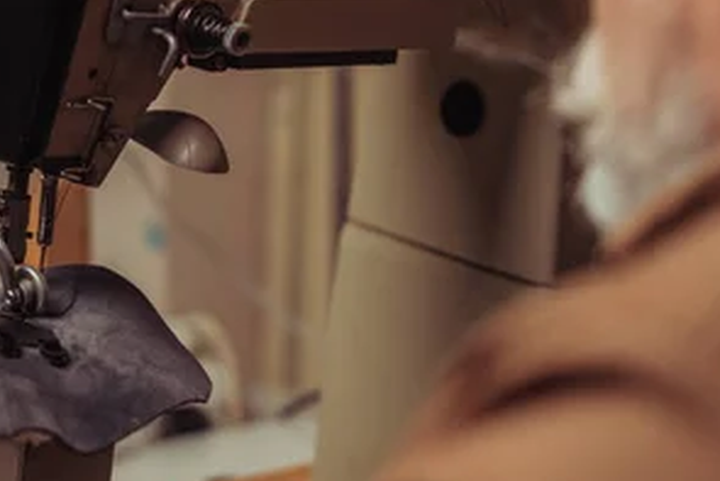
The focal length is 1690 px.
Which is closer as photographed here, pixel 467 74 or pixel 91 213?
pixel 467 74

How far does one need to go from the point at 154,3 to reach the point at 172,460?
83 centimetres

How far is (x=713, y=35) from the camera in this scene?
62 cm

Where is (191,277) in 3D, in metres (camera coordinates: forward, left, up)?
(2.16, 0.22, -0.05)

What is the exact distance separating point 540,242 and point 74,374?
470 mm

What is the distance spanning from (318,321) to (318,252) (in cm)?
9

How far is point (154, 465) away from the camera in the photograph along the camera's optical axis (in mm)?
1793

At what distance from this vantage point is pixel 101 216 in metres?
2.01

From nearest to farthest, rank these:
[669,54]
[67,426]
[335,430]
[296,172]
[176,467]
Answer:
[669,54], [67,426], [335,430], [176,467], [296,172]

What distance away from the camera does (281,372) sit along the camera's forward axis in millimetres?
2308

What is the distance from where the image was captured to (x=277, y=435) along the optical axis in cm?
191

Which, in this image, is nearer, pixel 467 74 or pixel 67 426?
pixel 67 426

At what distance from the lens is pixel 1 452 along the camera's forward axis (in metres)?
1.06

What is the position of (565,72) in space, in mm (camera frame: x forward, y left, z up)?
(1202, -144, 118)

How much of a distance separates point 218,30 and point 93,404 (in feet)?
0.88

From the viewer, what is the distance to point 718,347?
48 cm

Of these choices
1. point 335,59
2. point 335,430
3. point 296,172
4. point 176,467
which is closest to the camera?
point 335,59

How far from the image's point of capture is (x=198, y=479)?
1.75m

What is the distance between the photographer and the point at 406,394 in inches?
56.6

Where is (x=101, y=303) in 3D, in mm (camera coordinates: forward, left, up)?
(1064, 164, -40)

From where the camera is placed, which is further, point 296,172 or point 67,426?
point 296,172

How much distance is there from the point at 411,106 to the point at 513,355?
0.89 meters

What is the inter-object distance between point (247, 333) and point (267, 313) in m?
0.04
